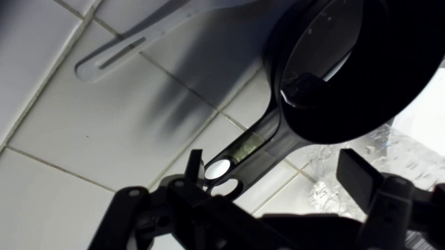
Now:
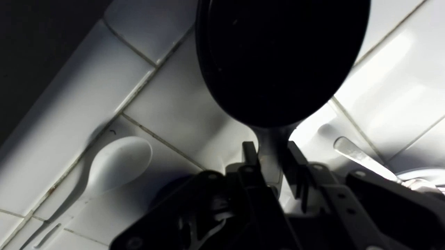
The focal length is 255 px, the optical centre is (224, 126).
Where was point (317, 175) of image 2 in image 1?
on the gripper
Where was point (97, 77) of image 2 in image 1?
out of view
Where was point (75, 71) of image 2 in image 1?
out of view
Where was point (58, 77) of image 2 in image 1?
out of view
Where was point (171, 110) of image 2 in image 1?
out of view
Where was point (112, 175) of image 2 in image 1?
out of view
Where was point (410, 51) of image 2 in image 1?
out of view
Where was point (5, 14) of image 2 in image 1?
out of view
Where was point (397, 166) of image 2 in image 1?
out of view
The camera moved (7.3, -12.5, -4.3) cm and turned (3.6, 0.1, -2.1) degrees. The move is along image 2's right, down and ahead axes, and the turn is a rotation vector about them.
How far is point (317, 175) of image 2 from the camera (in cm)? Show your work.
Same point in image 1: it moves with the camera, so can't triangulate
Depth ~ 12.0 cm
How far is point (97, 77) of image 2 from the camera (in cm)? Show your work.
Same point in image 1: out of view, so can't triangulate
Depth ~ 16.0 cm
